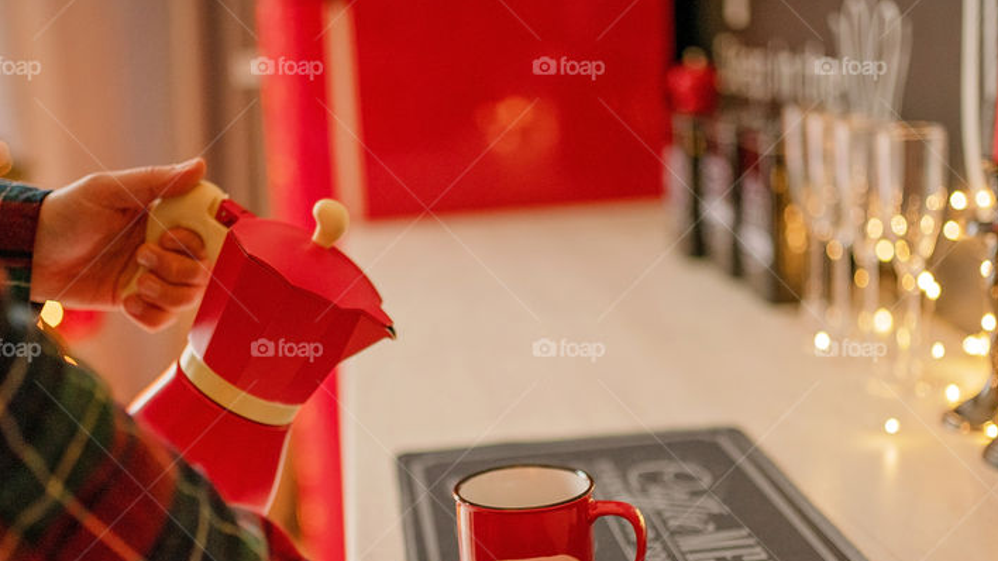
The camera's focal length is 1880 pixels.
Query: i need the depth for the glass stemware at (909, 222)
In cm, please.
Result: About 145.2 centimeters.
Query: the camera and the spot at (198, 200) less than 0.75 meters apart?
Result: No.
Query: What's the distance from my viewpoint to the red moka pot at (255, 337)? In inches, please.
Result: About 44.6 inches.
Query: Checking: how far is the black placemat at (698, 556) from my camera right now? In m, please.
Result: About 1.163 meters.
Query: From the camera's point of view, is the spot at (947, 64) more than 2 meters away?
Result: No.
